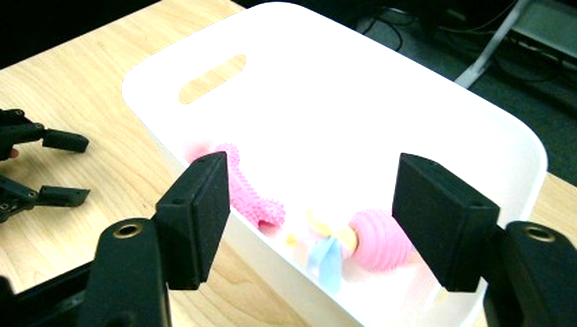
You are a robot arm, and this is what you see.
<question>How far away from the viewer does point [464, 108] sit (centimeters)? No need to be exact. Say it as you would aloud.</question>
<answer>Twenty-two centimetres</answer>
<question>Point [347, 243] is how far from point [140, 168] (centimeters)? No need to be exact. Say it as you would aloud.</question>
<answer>Twenty-five centimetres</answer>
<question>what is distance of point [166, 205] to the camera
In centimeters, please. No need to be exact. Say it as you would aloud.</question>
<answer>Seven centimetres</answer>
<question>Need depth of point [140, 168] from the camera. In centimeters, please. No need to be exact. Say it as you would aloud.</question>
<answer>Thirty-four centimetres</answer>
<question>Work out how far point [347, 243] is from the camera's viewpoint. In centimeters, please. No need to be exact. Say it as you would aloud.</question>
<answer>Twenty-six centimetres</answer>
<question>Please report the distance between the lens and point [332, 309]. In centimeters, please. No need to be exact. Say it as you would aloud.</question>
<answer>Fifteen centimetres</answer>
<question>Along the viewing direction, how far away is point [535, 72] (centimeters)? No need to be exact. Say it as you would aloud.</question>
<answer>One hundred forty-seven centimetres</answer>
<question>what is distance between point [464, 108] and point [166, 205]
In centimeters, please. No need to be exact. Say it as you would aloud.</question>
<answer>Twenty-two centimetres</answer>
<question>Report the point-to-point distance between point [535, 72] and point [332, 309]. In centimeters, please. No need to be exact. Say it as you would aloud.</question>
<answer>One hundred eighty-eight centimetres</answer>
